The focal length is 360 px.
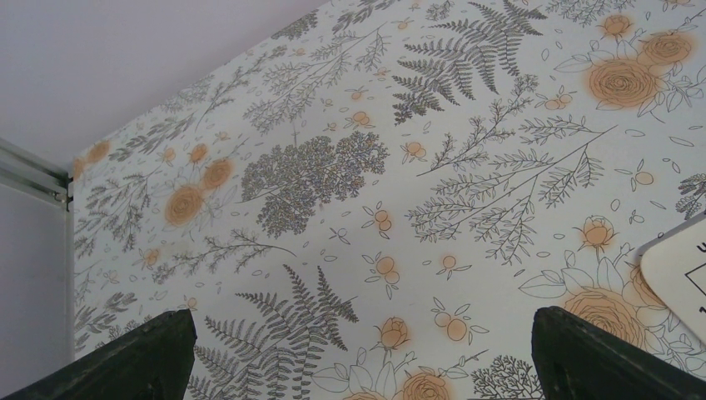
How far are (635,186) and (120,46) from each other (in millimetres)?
447

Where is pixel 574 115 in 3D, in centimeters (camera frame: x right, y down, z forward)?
(15.7, -5.9, 25.4)

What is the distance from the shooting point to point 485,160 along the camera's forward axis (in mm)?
260

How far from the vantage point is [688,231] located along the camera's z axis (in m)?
0.203

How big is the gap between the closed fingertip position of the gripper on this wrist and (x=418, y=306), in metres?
0.145

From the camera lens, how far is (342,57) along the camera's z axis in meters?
0.348

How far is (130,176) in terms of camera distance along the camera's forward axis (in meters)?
0.364

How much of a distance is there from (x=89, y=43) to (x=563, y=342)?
0.431 metres

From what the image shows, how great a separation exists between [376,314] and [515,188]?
4.97 inches

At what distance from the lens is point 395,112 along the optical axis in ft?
0.989

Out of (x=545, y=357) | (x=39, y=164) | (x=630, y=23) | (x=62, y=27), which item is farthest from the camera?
(x=39, y=164)

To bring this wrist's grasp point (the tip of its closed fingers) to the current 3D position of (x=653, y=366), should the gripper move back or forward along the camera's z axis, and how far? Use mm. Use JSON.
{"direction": "back", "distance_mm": 35}

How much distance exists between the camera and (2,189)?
369 mm

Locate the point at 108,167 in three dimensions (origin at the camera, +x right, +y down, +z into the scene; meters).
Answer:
(-0.262, -0.034, 0.380)

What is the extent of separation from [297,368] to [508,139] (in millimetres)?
216

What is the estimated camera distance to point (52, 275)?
1.223ft

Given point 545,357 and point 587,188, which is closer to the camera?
point 545,357

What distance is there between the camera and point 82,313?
30.6cm

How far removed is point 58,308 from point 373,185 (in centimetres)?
34.6

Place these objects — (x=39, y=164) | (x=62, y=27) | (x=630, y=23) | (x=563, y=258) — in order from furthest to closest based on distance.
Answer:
(x=39, y=164)
(x=62, y=27)
(x=630, y=23)
(x=563, y=258)

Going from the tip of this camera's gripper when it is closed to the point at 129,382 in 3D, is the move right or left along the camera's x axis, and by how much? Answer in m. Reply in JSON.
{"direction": "left", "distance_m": 0.046}

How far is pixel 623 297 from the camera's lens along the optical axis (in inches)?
7.85

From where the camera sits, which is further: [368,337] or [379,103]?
[379,103]

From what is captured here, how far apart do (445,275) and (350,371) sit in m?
0.085

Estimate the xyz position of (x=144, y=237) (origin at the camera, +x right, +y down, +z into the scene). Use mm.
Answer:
(-189, 34, 323)

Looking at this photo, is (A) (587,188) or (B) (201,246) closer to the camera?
(A) (587,188)

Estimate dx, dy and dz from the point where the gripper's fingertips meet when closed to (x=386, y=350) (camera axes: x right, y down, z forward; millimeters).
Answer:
(18, 60, 129)
